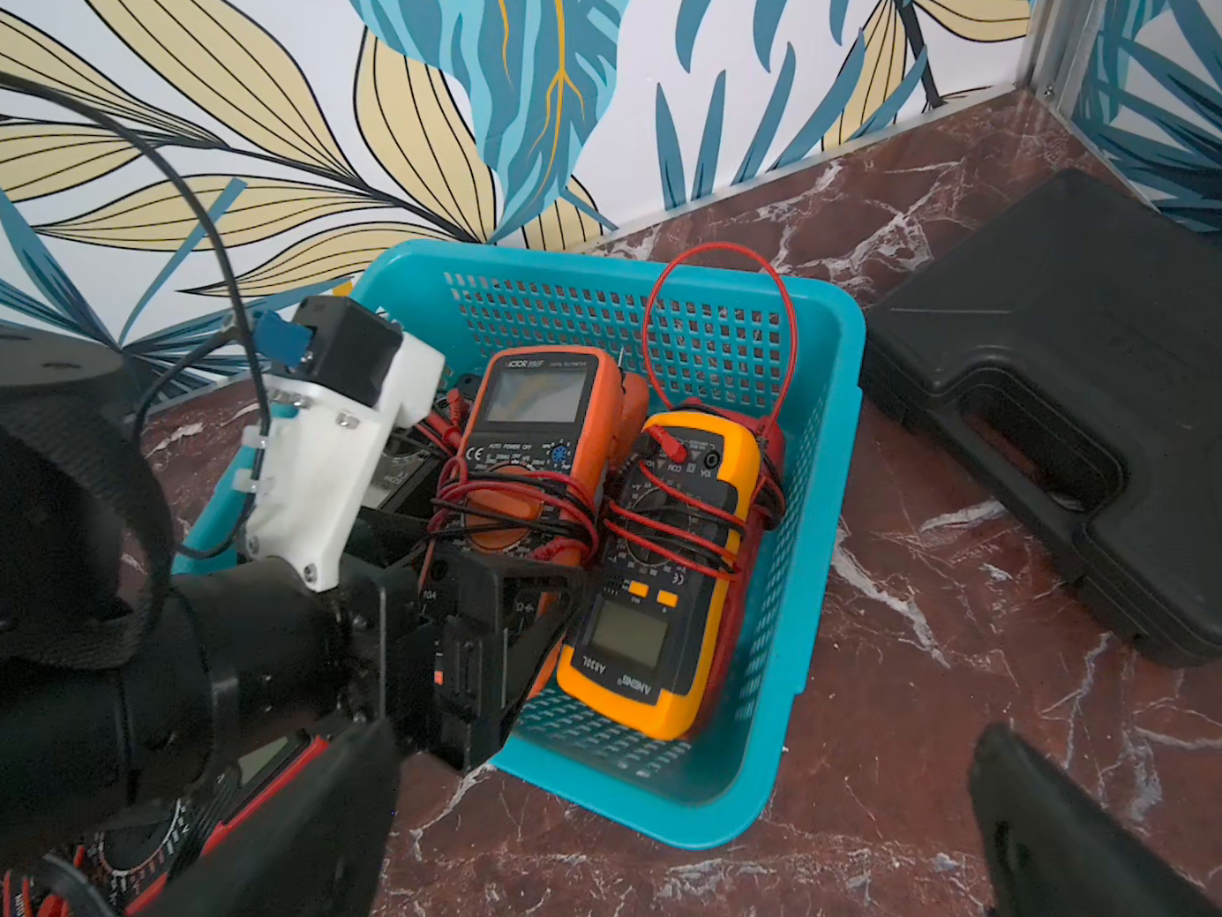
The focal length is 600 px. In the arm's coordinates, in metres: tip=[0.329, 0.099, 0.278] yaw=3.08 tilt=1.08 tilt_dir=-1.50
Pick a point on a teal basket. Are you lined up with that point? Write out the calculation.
Teal basket: pixel (478, 299)
Where the gripper would land if lowered straight down: (791, 825)
Error right in the image ≈ -0.194 m
Error up in the image ≈ 0.304 m
Image right, in the arm's axes = (cos(yaw), sin(yaw)) = (cos(3.08), sin(3.08)) = (-0.998, 0.062)
Image up, in the arm's axes = (-sin(yaw), cos(yaw)) = (-0.062, -0.998)
Move = error right · image right + error up · image up = -0.194 · (-0.998, 0.062) + 0.304 · (-0.062, -0.998) = (0.175, -0.315) m
Target = tip + move = (0.329, 0.099) + (0.175, -0.315) = (0.504, -0.216) m
Distance to move = √(0.175² + (-0.315)²) = 0.360 m
Lined up (within 0.02 m)? 0.360 ≥ 0.02, so no
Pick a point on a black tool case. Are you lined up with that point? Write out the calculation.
Black tool case: pixel (1178, 413)
Where the gripper would land if lowered straight down: (791, 825)
Error right in the image ≈ 0.215 m
Error up in the image ≈ 0.163 m
Image right, in the arm's axes = (cos(yaw), sin(yaw)) = (cos(3.08), sin(3.08)) = (-0.998, 0.062)
Image up, in the arm's axes = (-sin(yaw), cos(yaw)) = (-0.062, -0.998)
Move = error right · image right + error up · image up = 0.215 · (-0.998, 0.062) + 0.163 · (-0.062, -0.998) = (-0.225, -0.149) m
Target = tip + move = (0.329, 0.099) + (-0.225, -0.149) = (0.104, -0.050) m
Distance to move = √((-0.225)² + (-0.149)²) = 0.270 m
Lined up (within 0.02 m)? 0.270 ≥ 0.02, so no
